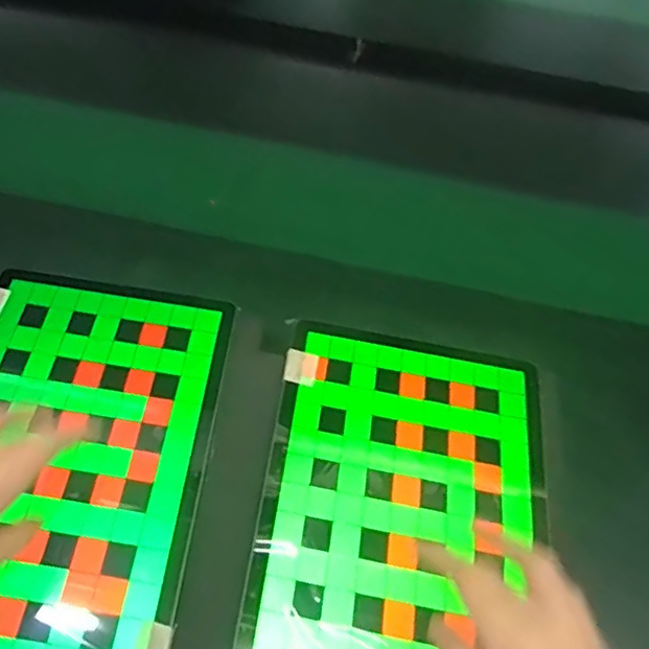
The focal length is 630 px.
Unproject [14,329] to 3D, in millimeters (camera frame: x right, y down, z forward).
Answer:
(-204, 4, 395)

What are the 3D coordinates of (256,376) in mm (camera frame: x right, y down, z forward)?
(-45, 35, 407)

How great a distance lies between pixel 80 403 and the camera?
0.372m

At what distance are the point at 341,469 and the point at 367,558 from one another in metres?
0.053

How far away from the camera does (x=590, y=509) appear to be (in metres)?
0.408

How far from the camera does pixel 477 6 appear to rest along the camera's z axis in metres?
1.051

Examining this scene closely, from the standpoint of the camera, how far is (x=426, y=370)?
427 mm

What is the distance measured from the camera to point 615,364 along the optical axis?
491mm

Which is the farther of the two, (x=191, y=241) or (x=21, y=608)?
(x=191, y=241)

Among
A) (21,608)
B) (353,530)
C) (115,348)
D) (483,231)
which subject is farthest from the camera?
(483,231)

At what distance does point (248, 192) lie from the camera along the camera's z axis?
544 millimetres

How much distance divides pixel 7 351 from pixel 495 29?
3.188 ft

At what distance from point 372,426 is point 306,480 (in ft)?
0.181

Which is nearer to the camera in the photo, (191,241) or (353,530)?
(353,530)

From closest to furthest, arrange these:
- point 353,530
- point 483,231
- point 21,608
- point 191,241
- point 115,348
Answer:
point 21,608 → point 353,530 → point 115,348 → point 191,241 → point 483,231

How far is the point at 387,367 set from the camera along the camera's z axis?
42.4 centimetres

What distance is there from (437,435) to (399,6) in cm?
86.3

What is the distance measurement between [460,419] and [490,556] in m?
0.085

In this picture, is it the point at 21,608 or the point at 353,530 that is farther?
the point at 353,530

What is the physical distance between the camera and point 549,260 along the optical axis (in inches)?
22.06

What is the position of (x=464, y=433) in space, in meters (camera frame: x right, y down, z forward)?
(0.086, 0.069, 0.404)

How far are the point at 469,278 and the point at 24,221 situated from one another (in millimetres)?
372

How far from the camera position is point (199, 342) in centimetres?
40.9
